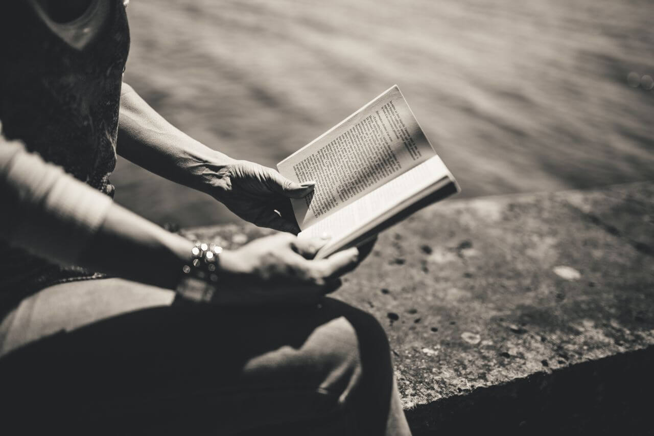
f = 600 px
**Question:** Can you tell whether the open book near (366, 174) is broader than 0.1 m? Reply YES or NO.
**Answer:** YES

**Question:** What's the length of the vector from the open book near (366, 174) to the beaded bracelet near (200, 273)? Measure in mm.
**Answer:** 275

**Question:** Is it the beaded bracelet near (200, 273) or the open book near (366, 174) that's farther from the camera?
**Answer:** open book

